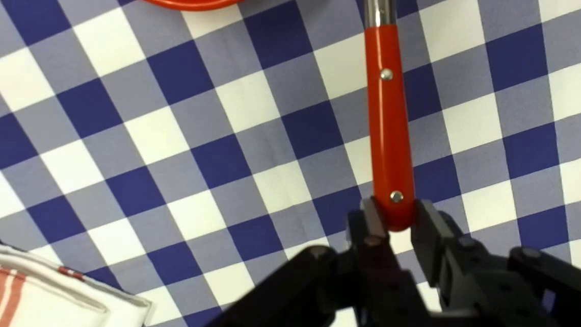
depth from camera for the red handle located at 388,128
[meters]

Estimated at 0.162 meters.

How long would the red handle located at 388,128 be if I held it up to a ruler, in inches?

3.6 inches end to end.

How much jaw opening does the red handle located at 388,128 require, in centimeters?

Looks like 1.6 centimeters.

